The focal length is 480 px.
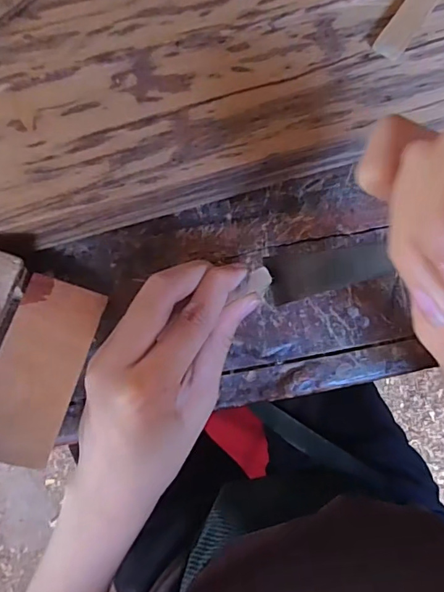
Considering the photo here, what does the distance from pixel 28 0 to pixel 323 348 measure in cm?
25.4

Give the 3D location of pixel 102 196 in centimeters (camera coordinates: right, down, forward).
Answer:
(-6.0, -5.1, 25.0)

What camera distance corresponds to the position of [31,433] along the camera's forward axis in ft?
0.845

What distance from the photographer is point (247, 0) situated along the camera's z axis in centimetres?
26.1

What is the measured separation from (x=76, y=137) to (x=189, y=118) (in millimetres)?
59

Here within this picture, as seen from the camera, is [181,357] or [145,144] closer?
[181,357]

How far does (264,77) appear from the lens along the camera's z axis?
25.3cm

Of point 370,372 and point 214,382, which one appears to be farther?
point 370,372

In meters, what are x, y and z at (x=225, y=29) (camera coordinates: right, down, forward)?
(0.003, -0.145, 0.258)

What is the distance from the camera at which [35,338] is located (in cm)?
26.3

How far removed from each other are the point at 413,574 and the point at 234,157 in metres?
0.233

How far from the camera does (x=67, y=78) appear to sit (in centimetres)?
25.7

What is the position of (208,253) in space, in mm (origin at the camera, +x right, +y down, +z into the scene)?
(-7, -26, 291)

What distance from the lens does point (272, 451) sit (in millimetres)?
542

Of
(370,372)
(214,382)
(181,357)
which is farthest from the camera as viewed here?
(370,372)

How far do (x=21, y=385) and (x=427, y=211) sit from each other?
0.221 meters

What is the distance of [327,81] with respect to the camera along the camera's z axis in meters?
0.252

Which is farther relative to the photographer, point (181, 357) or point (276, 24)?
point (276, 24)

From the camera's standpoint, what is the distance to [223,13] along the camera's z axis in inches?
10.26

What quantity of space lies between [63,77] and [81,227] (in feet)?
0.259

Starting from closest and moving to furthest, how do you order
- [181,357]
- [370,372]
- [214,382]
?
1. [181,357]
2. [214,382]
3. [370,372]

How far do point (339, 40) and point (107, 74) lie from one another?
0.415ft

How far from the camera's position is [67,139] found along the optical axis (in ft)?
0.832
